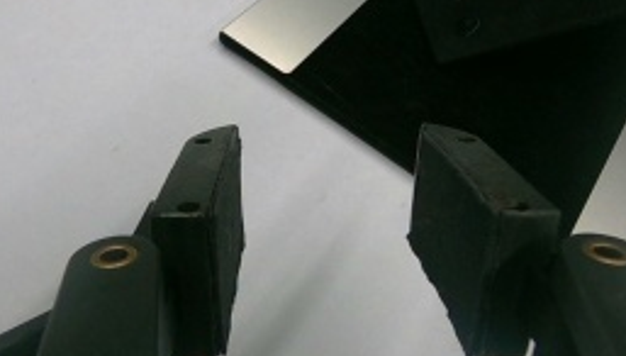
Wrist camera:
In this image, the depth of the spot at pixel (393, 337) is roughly 143 millimetres.
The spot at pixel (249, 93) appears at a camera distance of 176 millimetres.
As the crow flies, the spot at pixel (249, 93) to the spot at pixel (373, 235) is 62 millimetres.
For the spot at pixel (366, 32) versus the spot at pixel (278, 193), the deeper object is the spot at pixel (366, 32).
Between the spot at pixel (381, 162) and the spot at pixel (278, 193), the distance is 36 millimetres.
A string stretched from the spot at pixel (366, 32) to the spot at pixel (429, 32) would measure 24 millimetres.
